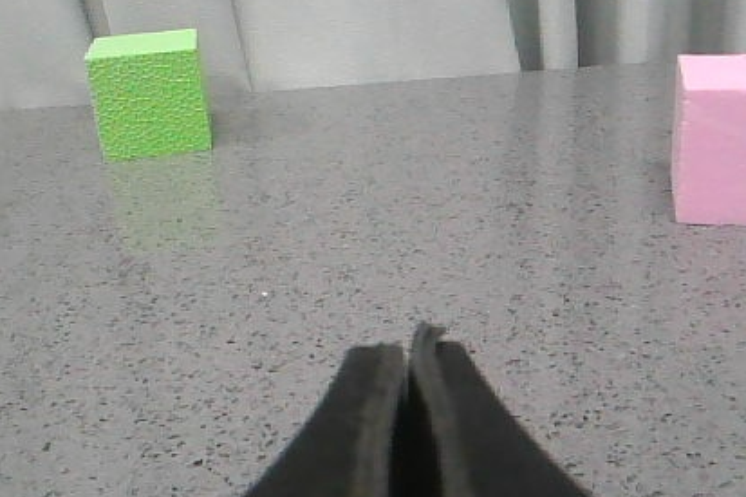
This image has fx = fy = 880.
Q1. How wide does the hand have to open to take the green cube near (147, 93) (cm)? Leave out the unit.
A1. 5.9

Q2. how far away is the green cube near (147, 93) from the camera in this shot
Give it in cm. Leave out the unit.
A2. 49.7

